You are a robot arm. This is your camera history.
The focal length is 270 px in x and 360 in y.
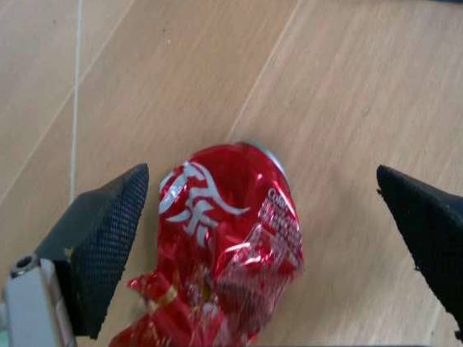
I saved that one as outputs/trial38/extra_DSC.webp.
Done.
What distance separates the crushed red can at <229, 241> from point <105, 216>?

2.6 in

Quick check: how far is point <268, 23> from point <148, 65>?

4.3 in

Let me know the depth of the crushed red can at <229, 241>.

5.4 in

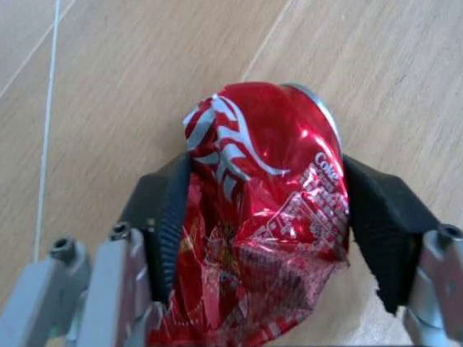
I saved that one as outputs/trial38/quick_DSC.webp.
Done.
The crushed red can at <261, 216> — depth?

3.8 in

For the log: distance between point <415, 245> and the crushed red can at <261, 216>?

1.9 in

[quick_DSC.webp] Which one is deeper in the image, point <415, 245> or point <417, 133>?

Point <417, 133>

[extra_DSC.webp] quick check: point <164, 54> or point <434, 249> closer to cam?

Point <434, 249>

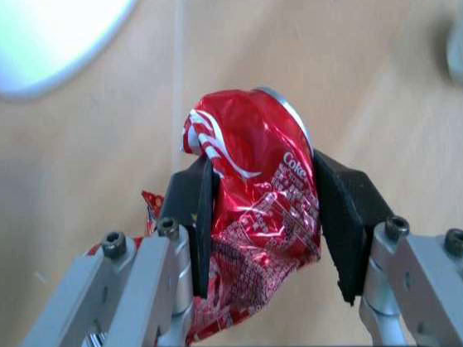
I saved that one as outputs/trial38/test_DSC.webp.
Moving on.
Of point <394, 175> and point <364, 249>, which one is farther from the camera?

Point <394, 175>

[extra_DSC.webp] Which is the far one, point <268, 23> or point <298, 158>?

Point <268, 23>

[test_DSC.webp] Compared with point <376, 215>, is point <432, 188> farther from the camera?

Yes

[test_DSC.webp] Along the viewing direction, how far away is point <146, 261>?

3.0 in

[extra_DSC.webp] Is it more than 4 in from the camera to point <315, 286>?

Yes

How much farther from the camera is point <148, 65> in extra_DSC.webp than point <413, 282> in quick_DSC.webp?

6.2 in

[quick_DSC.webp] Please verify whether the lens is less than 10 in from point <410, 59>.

Yes

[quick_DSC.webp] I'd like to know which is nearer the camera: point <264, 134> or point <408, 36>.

Point <264, 134>

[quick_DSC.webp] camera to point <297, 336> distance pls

5.4 in

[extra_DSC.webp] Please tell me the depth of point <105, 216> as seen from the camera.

3.3 in

